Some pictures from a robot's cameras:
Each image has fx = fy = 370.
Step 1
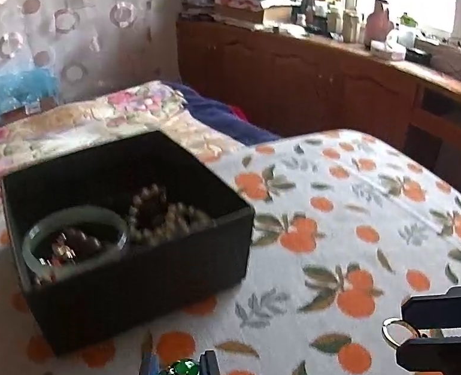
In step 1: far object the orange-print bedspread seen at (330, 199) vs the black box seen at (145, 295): the orange-print bedspread
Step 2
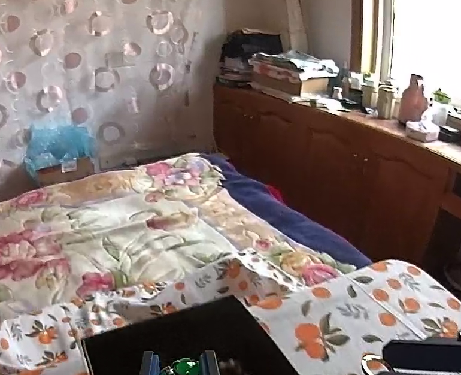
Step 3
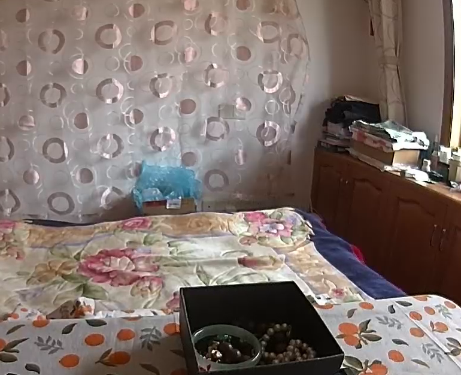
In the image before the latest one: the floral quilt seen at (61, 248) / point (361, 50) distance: 174cm
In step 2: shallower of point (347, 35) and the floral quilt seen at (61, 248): the floral quilt seen at (61, 248)
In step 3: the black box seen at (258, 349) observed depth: 32cm
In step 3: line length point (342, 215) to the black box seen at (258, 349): 195cm
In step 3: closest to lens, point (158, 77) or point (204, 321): point (204, 321)
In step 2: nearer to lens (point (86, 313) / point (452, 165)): point (86, 313)
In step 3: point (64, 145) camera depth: 195cm
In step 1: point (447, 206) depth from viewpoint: 34cm
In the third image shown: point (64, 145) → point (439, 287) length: 205cm
